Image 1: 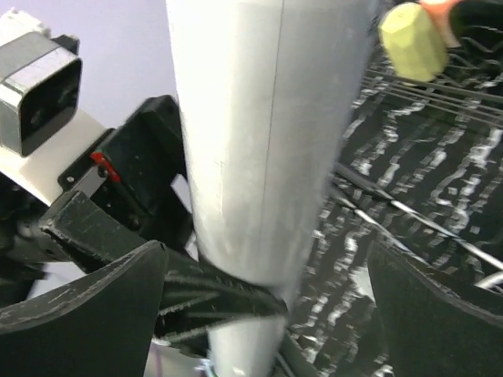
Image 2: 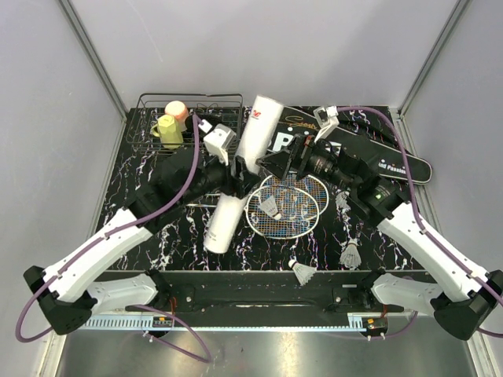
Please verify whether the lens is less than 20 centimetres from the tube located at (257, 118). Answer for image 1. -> yes
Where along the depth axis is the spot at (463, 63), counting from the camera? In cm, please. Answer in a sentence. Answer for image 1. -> Along the camera's viewing axis, the spot at (463, 63) is 56.3 centimetres out.
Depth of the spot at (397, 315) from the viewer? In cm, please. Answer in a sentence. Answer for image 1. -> By my estimate, the spot at (397, 315) is 11.0 centimetres from the camera.
